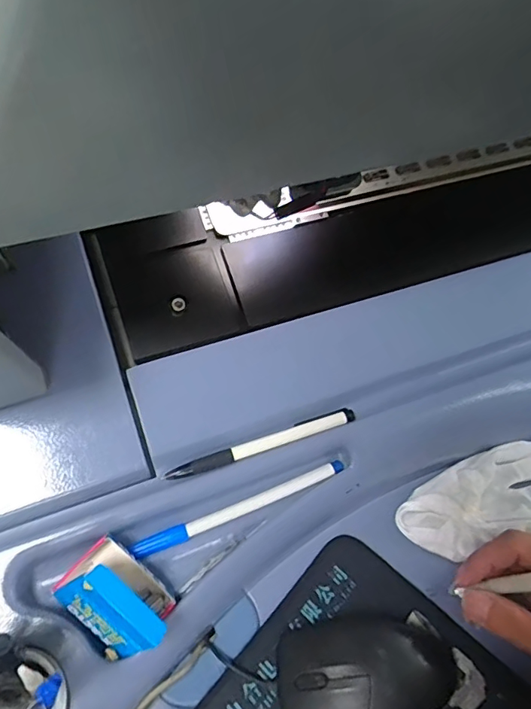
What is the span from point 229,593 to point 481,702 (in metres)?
0.174

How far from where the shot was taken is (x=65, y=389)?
1.054 feet

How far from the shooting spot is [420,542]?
1.215 ft

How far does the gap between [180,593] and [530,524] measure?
25.9cm

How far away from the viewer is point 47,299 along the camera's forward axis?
33.6 cm

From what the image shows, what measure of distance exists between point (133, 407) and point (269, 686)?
0.195 meters

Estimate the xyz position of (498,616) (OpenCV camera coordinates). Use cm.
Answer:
(13.5, 15.2, 29.1)

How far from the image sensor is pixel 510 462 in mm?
401

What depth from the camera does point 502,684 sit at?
324mm

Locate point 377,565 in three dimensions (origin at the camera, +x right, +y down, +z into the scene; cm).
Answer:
(8.1, 15.2, 36.2)

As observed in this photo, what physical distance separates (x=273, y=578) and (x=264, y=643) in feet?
0.131

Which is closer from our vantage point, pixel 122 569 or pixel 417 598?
pixel 122 569

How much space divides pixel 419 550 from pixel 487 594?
69 mm

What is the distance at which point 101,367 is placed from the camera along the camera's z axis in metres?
0.325

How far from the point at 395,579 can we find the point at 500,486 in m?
0.114

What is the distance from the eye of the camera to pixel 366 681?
0.295 meters

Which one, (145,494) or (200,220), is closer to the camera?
(145,494)

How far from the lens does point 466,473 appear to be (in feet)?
1.240

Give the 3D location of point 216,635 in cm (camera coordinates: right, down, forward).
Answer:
(-3.2, 18.7, 33.4)

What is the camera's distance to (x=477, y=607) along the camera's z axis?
0.301 metres
